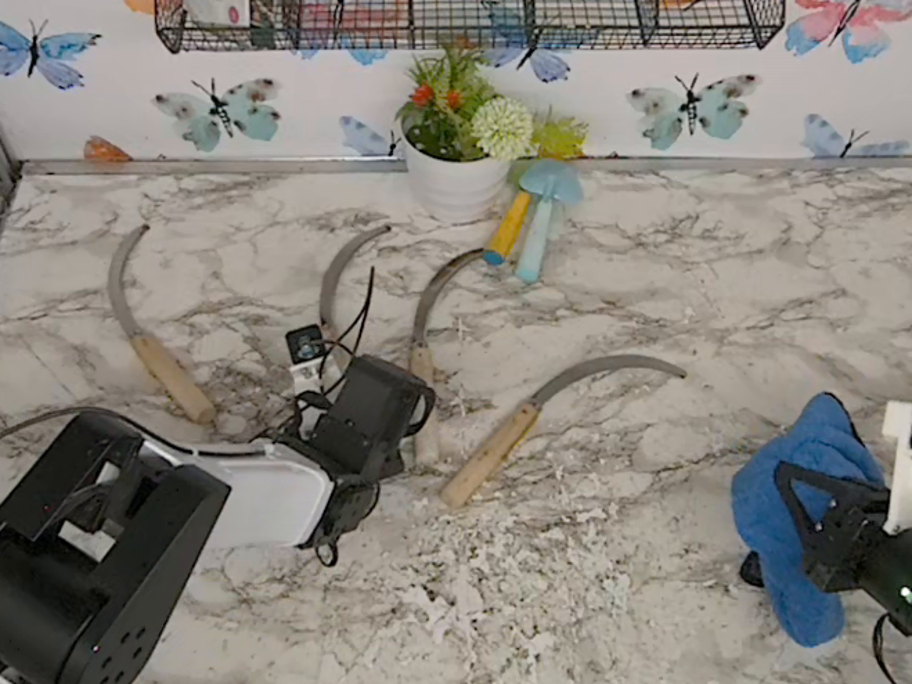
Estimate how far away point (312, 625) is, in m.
0.89
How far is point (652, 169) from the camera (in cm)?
123.8
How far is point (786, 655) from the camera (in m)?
0.88
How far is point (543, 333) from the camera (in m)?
1.09
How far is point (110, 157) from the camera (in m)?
1.27
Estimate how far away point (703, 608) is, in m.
0.90
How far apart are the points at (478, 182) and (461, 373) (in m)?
0.21
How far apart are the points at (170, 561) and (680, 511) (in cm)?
57.4
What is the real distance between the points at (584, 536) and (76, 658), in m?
0.55
